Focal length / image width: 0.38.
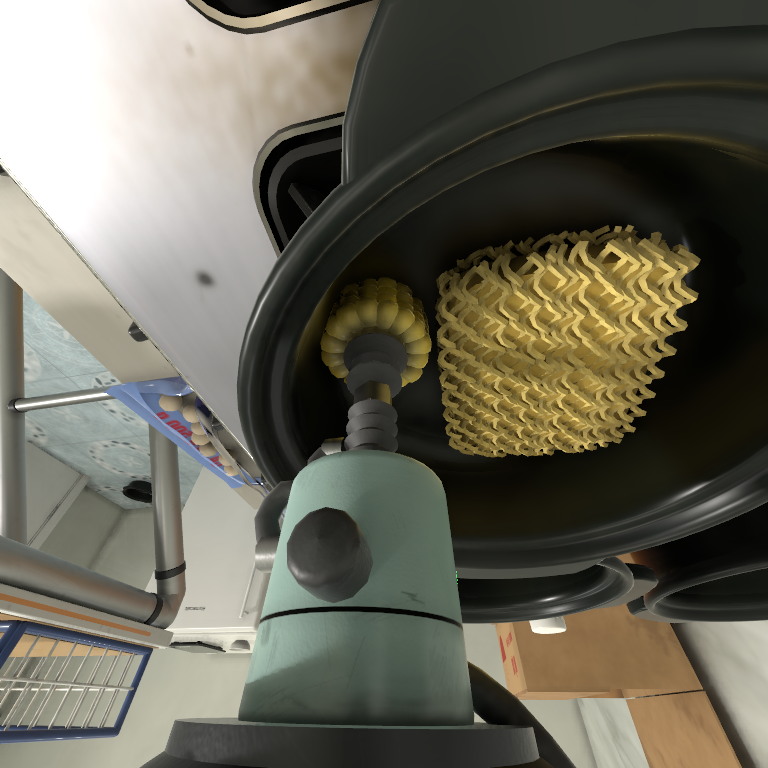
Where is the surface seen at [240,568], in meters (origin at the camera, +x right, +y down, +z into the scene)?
(-0.600, 0.771, 1.340)

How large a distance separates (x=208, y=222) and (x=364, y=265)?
0.267ft

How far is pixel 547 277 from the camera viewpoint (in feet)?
0.34

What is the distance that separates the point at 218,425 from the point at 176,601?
2.089 feet

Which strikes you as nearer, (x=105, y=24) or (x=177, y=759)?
(x=177, y=759)

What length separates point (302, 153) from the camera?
0.13m

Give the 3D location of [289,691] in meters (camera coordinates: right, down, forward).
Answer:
(-0.013, 0.043, 0.045)

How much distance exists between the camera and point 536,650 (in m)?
0.65

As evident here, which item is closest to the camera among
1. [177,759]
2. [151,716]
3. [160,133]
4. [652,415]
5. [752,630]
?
[177,759]

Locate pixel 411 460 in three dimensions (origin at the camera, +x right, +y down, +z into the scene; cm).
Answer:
(0.6, 1.7, 7.3)

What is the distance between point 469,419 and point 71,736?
0.80 m

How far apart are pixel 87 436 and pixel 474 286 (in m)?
2.39

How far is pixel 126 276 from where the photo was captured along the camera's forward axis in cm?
16.7

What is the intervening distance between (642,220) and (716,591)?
1.233ft

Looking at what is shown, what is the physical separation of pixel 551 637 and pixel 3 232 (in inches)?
39.41

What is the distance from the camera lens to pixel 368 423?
94 mm

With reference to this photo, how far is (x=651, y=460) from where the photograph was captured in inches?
5.86

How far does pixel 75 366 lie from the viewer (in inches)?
55.86

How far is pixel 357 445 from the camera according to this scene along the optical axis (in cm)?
9.1

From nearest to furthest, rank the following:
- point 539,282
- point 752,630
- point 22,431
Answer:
point 539,282 < point 752,630 < point 22,431

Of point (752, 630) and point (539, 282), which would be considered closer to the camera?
point (539, 282)

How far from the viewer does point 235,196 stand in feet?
0.46
